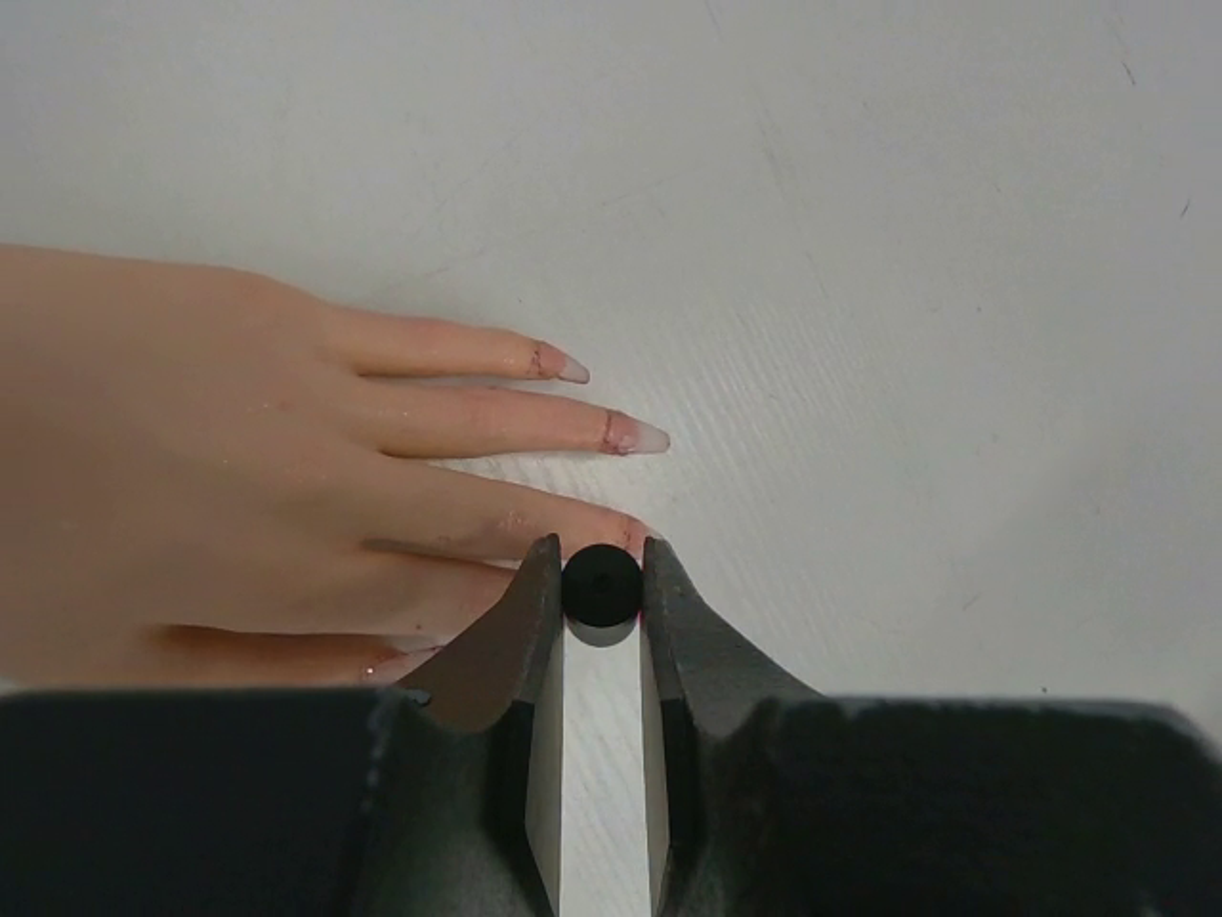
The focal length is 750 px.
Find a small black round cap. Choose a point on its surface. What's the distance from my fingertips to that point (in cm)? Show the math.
Where the fingertips would meet: pixel (607, 557), depth: about 14.9 cm
Small black round cap: pixel (600, 581), depth: about 13.7 cm
Ahead = object depth - fingertip depth = 13.7 - 14.9 = -1.2 cm
Right of the fingertips: about -0.1 cm
Down from the fingertips: about 0.3 cm
Straight-line distance = sqrt(ahead^2 + right^2 + down^2) = sqrt((-1.2)^2 + (-0.1)^2 + 0.3^2) = 1.2 cm
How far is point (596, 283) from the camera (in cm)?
20.9
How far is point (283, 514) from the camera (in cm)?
13.9
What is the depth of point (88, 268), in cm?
12.6
